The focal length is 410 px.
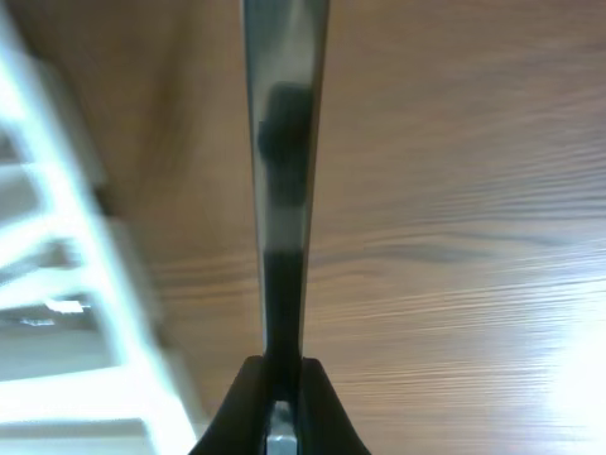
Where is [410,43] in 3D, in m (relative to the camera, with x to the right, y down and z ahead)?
(0.051, -0.088, 0.198)

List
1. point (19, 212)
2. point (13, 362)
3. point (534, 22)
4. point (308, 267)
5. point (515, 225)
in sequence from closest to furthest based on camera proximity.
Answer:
point (534, 22)
point (515, 225)
point (308, 267)
point (19, 212)
point (13, 362)

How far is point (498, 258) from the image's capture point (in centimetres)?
22.1

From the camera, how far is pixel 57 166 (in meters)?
0.208

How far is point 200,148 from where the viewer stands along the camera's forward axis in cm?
24.1

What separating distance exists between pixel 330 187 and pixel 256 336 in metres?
0.115

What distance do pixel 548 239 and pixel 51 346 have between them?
339 millimetres

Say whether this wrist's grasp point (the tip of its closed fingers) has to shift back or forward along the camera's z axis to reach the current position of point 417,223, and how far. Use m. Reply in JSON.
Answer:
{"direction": "forward", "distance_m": 0.130}

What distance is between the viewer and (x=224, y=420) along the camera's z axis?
64mm

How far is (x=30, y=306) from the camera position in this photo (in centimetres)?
31.4

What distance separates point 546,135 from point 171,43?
7.85 inches

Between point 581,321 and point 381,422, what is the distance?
0.133 metres

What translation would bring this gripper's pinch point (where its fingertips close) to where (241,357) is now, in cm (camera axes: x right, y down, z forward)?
(-3.7, 5.5, 18.8)

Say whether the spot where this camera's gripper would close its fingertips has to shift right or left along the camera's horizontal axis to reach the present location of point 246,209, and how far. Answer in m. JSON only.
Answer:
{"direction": "left", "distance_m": 0.028}

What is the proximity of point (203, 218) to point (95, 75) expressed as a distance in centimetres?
10.9

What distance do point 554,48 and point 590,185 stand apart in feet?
0.215

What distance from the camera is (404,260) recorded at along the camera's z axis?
0.233m

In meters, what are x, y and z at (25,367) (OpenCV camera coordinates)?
(-0.206, 0.104, 0.290)

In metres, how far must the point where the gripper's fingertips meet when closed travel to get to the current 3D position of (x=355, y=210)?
0.147

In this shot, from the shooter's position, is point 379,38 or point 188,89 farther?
point 188,89

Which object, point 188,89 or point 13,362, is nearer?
point 188,89

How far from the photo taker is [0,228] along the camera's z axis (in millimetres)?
291

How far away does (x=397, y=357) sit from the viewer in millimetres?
254

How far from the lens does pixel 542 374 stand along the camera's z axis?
23.6 centimetres

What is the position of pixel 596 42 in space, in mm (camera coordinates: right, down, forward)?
(126, -80, 182)

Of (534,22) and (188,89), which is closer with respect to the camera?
(534,22)

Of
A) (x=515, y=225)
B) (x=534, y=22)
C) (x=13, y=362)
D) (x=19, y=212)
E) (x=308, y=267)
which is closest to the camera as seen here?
(x=534, y=22)
